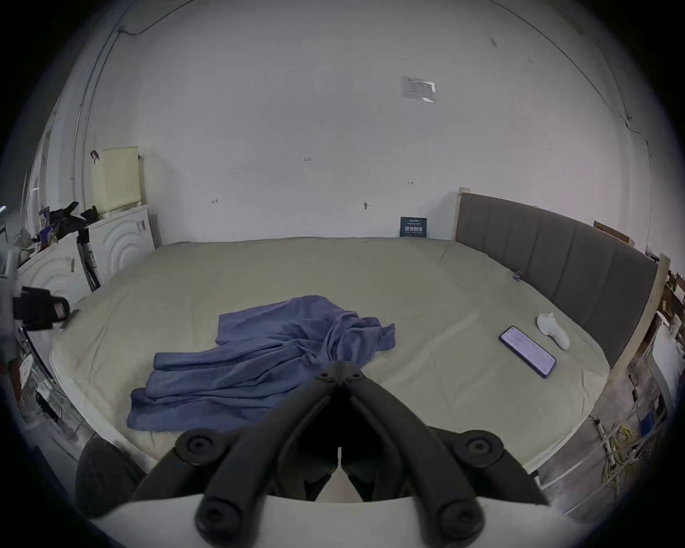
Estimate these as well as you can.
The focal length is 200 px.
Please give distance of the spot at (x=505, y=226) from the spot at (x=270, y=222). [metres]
1.247
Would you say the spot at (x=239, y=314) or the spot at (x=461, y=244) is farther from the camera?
spot at (x=461, y=244)
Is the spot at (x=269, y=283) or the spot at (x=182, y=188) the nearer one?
spot at (x=269, y=283)
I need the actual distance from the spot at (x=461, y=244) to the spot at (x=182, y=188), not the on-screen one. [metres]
1.843
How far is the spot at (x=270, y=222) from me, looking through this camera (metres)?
1.172
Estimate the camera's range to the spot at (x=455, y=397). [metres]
0.269
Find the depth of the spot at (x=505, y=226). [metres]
0.667
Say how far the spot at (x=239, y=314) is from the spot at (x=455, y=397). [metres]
0.506
